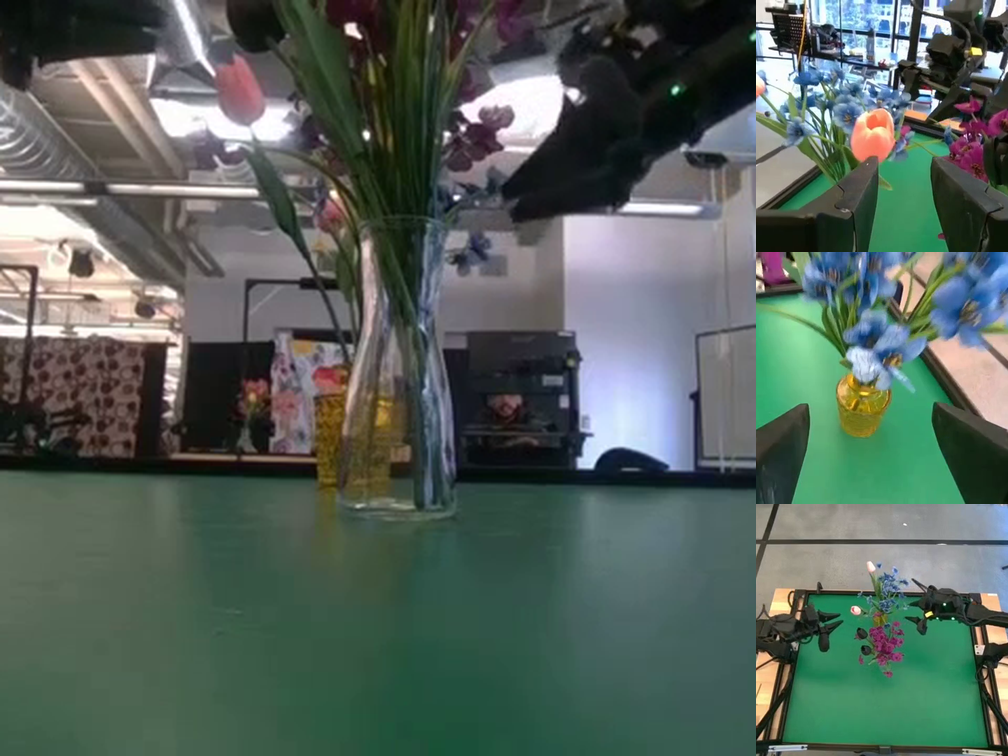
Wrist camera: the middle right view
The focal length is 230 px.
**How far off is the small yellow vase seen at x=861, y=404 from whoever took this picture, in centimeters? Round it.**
About 28 centimeters from the camera.

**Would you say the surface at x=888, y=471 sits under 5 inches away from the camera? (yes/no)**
no

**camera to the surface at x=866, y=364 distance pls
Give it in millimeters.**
177 millimeters, roughly.

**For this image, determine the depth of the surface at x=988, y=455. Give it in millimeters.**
75 millimeters.

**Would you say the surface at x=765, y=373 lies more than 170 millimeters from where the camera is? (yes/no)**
yes

